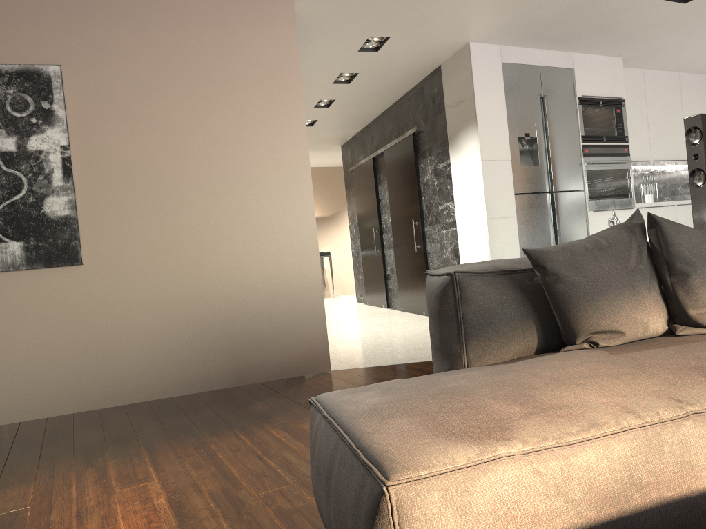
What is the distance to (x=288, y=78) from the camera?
406 cm

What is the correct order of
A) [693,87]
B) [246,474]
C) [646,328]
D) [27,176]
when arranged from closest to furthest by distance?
1. [646,328]
2. [246,474]
3. [27,176]
4. [693,87]

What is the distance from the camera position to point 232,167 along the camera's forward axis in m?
3.97

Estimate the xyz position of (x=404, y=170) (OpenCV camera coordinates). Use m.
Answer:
(0.59, -1.07, 6.91)

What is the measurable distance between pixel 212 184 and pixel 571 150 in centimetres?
345

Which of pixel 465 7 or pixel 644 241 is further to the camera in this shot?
pixel 465 7

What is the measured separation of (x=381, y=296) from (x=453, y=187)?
2843 mm

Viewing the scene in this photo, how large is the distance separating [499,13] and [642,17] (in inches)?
52.0

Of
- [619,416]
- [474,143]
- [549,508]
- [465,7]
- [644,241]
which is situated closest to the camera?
[549,508]

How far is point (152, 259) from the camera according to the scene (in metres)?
3.85

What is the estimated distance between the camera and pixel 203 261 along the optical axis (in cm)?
392

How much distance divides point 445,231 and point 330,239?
5885mm

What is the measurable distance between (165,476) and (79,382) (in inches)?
64.4

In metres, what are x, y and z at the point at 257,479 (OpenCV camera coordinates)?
(-0.33, 0.76, 2.20)

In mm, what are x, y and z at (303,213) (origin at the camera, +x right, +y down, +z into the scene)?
(-324, -339, 4078)

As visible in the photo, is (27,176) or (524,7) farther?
(524,7)

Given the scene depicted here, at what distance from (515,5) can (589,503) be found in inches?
165

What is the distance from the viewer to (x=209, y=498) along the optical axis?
6.84 ft

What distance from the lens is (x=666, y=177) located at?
275 inches

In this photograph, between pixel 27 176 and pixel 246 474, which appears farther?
pixel 27 176

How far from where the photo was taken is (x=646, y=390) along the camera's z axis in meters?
1.25

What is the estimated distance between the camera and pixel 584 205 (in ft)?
18.6

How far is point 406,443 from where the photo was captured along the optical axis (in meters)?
1.14
